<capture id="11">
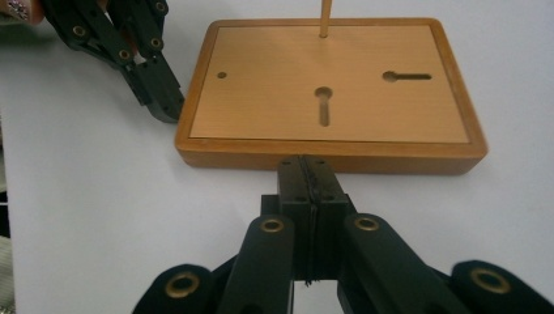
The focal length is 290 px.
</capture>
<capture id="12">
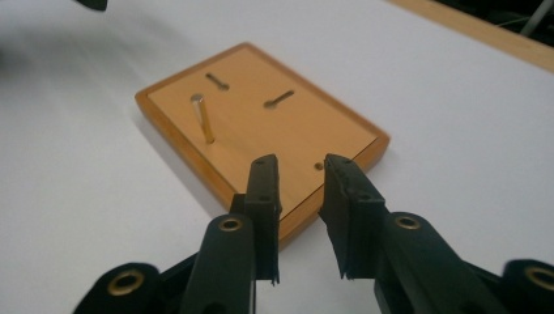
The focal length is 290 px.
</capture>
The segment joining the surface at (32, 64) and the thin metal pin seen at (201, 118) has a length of 23.2 cm.
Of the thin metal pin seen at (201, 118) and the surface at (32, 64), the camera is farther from the surface at (32, 64).
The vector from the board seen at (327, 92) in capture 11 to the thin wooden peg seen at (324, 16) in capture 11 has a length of 6.2 cm.
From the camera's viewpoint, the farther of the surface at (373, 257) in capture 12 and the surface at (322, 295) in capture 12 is the surface at (322, 295) in capture 12.
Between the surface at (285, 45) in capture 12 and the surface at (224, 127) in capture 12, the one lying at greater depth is the surface at (285, 45) in capture 12.
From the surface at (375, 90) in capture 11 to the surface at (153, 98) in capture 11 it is 13.9 cm.
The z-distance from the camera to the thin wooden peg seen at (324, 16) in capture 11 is 20.0 cm.
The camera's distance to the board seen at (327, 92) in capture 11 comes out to 18.0 cm.
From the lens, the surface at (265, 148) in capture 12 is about 20.1 cm away.
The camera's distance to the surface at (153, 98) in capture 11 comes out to 17.7 cm.
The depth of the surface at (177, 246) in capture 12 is 17.8 cm.
